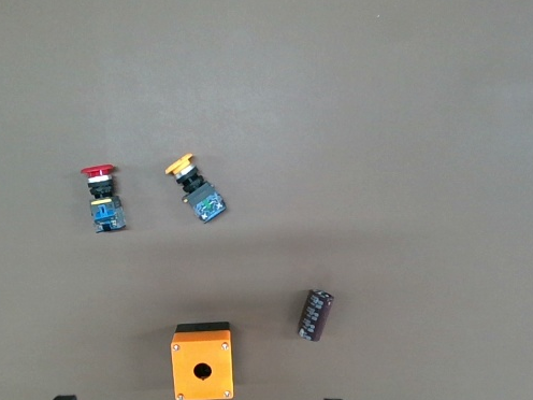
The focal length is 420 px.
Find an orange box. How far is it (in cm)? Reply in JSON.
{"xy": [201, 346], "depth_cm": 50.1}
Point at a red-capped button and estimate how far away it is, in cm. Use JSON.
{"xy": [105, 169], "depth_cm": 49.4}
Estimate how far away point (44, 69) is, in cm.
48.8
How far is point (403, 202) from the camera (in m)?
0.529
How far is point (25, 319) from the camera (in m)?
0.556
